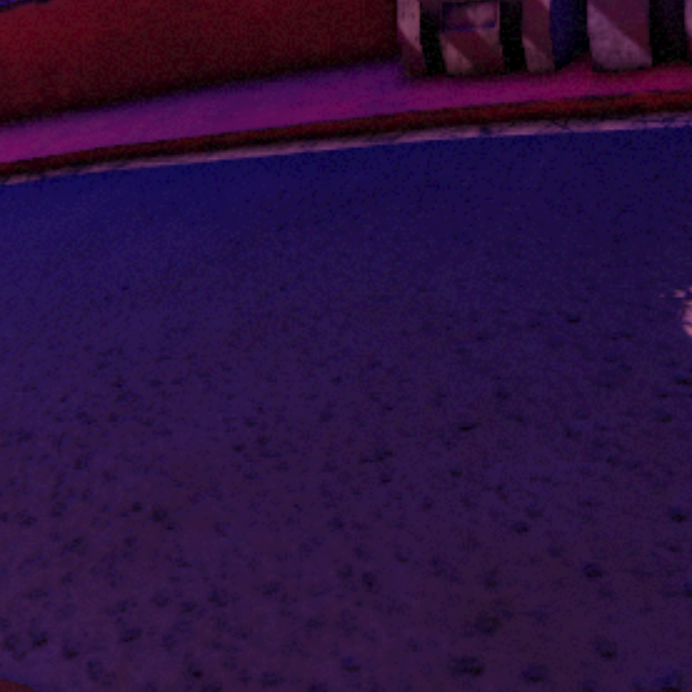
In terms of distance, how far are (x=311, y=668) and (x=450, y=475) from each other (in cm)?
80

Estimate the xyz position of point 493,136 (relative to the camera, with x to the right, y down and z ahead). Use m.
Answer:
(1.03, -1.45, 5.37)

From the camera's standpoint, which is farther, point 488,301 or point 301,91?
point 301,91

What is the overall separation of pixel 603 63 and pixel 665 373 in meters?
3.28

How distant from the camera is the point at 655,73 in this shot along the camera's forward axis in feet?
16.6

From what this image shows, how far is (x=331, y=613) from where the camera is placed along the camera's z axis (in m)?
2.45

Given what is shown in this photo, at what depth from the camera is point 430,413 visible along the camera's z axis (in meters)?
3.09

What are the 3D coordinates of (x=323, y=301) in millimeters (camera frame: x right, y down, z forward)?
(-96, -236, 4130)

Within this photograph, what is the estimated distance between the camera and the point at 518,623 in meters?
2.20

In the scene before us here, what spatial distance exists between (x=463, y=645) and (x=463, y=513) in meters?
0.49

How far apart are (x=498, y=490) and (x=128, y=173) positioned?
218 inches

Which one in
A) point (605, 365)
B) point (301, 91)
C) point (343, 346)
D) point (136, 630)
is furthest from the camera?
point (301, 91)

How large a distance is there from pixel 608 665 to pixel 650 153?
3258mm

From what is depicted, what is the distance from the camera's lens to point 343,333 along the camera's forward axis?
150 inches

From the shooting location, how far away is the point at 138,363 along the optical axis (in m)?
4.18

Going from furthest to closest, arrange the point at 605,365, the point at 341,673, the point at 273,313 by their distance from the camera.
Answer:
the point at 273,313 → the point at 605,365 → the point at 341,673

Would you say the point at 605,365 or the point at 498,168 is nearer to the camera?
the point at 605,365

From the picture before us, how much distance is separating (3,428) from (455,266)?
7.66ft

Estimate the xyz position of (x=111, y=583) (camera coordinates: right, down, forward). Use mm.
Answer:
(-794, 816, 2886)

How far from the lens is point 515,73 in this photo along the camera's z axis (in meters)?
5.94

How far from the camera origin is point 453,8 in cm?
611

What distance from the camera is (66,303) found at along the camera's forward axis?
5.13 metres

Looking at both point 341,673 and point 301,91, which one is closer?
point 341,673
